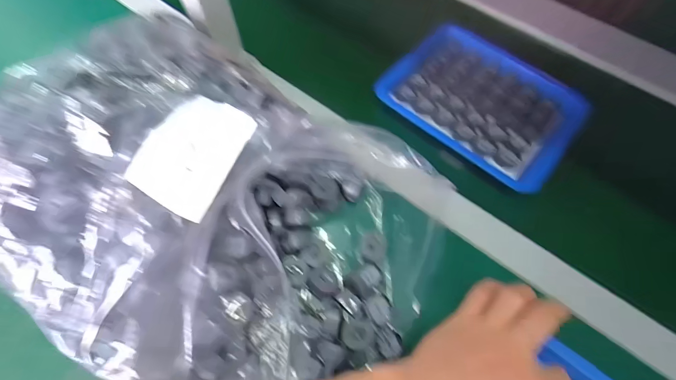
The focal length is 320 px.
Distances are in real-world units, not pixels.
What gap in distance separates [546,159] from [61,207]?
0.469 meters

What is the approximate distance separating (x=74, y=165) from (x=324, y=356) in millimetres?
247

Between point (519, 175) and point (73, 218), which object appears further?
point (519, 175)

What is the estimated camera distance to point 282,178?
0.312 metres

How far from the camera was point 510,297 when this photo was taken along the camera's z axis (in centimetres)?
23.9

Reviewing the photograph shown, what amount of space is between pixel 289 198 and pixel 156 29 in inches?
8.55

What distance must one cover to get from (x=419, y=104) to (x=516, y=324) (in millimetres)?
270

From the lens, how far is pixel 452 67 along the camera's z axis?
1.392 feet

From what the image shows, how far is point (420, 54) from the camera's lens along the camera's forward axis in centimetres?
42.4

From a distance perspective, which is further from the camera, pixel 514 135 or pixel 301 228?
pixel 514 135

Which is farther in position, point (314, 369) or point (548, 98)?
point (548, 98)

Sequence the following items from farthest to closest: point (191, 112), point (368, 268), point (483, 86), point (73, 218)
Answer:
point (483, 86)
point (368, 268)
point (73, 218)
point (191, 112)

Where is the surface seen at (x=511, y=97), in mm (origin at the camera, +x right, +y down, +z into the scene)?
(224, -119, 413)

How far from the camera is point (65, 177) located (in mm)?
247

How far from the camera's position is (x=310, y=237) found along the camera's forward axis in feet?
1.029

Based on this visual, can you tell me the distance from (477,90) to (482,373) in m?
0.326

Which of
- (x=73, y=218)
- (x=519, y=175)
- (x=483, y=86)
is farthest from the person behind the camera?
(x=483, y=86)

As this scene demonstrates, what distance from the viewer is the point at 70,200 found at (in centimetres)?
24.7

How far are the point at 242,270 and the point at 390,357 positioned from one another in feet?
0.480

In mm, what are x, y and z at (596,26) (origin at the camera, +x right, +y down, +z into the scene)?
(559, -354, 691)

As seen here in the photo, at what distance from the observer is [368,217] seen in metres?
0.339

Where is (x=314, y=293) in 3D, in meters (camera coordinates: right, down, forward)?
(-0.022, 0.094, 0.290)

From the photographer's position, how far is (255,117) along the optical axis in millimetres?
307
